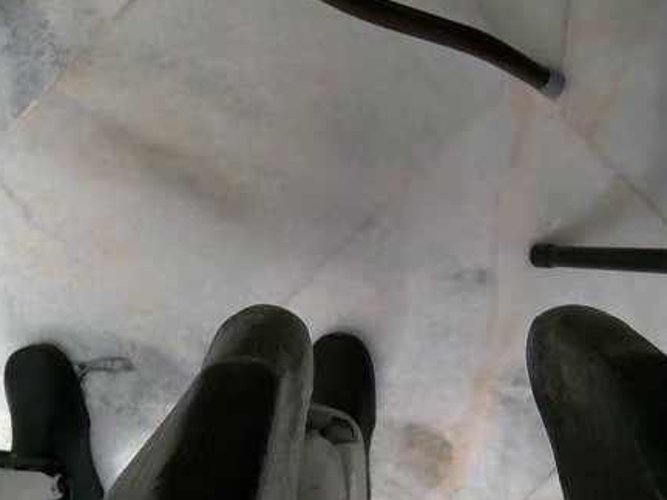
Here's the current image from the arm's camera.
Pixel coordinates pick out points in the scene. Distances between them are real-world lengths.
Operator: Let me check the distance from the spot at pixel (436, 207) to the spot at pixel (325, 136).
Robot: 13 centimeters
Operator: camera to the spot at pixel (68, 107) distance pls
Robot: 67 centimeters
Operator: Give me the direct distance from the spot at pixel (616, 364) to the spot at pixel (548, 10).
Robot: 62 centimeters
Operator: For this image, determine the depth of the spot at pixel (436, 207).
Robot: 62 centimeters
Operator: What is the distance between the camera and the spot at pixel (206, 380)?
Robot: 8 centimeters
Operator: Tell me the distance between the spot at pixel (206, 380) and the spot at pixel (68, 107).
Robot: 65 centimeters
Operator: Camera-to-spot at pixel (325, 136) range?
Robot: 63 centimeters
